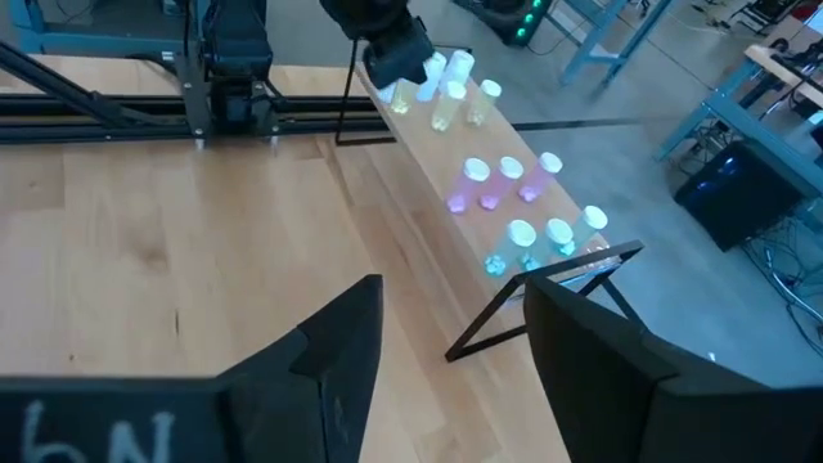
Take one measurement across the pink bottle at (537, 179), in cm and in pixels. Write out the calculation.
Physical span ≈ 6.5 cm
Edge pixels: (523, 200), (556, 155)
Apparent span = √((556 − 523)² + (200 − 155)²) = 56 px
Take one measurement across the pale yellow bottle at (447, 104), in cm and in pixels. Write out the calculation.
Physical span ≈ 6.5 cm
Edge pixels: (434, 129), (459, 84)
Apparent span = √((459 − 434)² + (129 − 84)²) = 51 px
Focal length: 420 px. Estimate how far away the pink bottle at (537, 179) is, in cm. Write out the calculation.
Distance = focal length × physical span ÷ apparent span = 420 × 6.5 ÷ 56 = 48.8 cm
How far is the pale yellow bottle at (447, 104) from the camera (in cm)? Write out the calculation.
Distance = focal length × physical span ÷ apparent span = 420 × 6.5 ÷ 51 = 53.5 cm
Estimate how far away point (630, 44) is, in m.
3.46
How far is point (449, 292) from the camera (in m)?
0.58
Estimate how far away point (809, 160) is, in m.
2.38
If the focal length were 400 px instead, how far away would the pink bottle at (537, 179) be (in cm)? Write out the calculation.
Distance = focal length × physical span ÷ apparent span = 400 × 6.5 ÷ 56 = 46.4 cm
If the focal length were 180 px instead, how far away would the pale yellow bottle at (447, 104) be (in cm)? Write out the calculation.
Distance = focal length × physical span ÷ apparent span = 180 × 6.5 ÷ 51 = 22.9 cm
